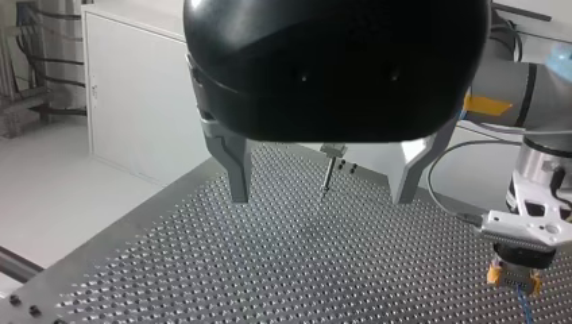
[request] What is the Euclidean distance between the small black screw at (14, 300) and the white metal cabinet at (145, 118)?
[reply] About 57.6 inches.
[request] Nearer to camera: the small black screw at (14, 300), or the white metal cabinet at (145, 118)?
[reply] The nearer one is the small black screw.
